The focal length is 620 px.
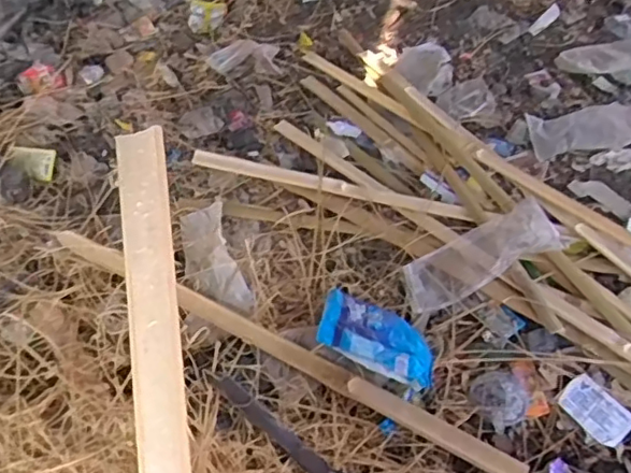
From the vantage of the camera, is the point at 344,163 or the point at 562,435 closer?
the point at 562,435

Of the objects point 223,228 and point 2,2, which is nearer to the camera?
point 223,228

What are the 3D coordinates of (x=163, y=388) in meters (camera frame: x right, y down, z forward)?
(-0.074, 0.074, 0.305)

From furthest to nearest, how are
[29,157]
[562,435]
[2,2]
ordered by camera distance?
[2,2] → [29,157] → [562,435]

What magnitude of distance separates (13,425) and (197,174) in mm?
570

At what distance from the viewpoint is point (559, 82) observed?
4.485ft

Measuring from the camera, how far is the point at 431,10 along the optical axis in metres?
1.529

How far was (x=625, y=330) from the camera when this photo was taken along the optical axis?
1.013m

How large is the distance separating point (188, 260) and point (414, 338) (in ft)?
1.298

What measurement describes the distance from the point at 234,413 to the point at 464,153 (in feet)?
2.242

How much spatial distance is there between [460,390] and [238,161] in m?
0.570

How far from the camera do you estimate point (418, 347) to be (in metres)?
0.982

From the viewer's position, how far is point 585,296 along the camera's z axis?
1.048 meters

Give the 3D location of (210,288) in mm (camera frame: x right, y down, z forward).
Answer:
(-171, 85, 1014)

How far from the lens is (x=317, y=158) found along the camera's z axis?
1.218 metres

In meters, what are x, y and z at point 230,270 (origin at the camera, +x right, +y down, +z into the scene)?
(-0.139, 0.055, 1.021)

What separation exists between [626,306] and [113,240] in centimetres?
87.2

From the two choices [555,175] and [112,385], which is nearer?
[112,385]

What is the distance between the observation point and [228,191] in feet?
3.874

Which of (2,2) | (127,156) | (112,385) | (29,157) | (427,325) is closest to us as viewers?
(127,156)

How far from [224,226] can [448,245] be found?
40.5 cm

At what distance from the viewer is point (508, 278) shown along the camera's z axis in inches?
41.89

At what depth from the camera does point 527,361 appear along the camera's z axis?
984 millimetres
